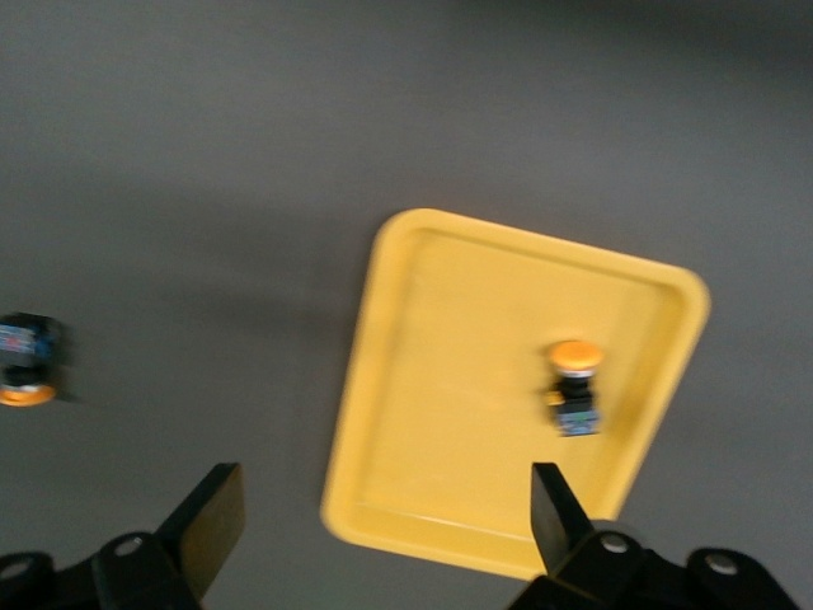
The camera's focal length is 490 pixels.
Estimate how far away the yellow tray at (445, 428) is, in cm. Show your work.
True size ~ 26.7 cm
Opposite edges: (349, 366), (652, 436)
Size in pixels = sqrt((652 - 349)**2 + (436 - 366)**2) = 311 px
Distance = focal length * true size / size in pixels = 490 * 26.7 / 311 = 42.1 cm
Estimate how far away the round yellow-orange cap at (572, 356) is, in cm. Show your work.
True size ~ 4.2 cm
Opposite edges: (549, 356), (602, 356)
Size in pixels = 602 - 549 = 53 px
Distance = focal length * true size / size in pixels = 490 * 4.2 / 53 = 38.8 cm
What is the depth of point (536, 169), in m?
0.38
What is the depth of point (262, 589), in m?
0.54
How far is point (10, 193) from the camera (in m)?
0.41
